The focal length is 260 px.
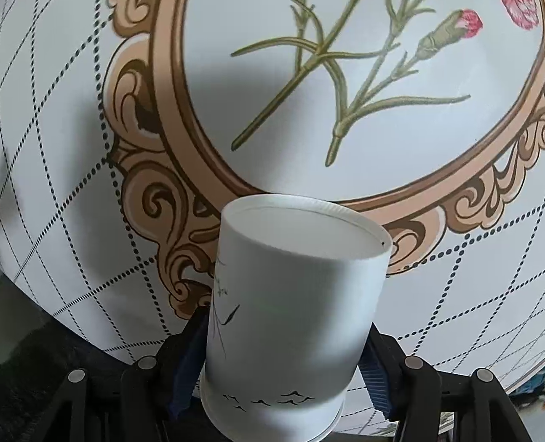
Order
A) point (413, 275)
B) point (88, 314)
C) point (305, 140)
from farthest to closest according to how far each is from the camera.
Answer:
1. point (88, 314)
2. point (413, 275)
3. point (305, 140)

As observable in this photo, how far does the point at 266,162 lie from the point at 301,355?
72 millimetres

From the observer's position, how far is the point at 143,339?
0.569ft

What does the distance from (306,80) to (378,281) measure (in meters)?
0.073

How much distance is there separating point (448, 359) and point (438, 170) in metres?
0.165

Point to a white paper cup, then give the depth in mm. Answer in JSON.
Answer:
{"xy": [294, 315], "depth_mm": 61}

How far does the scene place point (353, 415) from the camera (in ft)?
0.684

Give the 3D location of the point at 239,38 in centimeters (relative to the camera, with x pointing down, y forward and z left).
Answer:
(-6.9, 7.9, 1.3)

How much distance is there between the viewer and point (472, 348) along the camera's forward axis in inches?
5.74

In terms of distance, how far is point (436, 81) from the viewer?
7.6 centimetres

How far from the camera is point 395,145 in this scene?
0.092 m

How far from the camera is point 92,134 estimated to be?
101 millimetres

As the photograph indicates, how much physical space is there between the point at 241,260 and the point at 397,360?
62mm

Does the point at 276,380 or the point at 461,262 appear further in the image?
the point at 461,262

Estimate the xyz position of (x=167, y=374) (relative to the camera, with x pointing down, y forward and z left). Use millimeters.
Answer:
(47, 65, 33)

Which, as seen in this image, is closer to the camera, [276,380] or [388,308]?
[276,380]

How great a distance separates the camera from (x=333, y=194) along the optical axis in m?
0.105

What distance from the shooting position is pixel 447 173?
3.67 inches
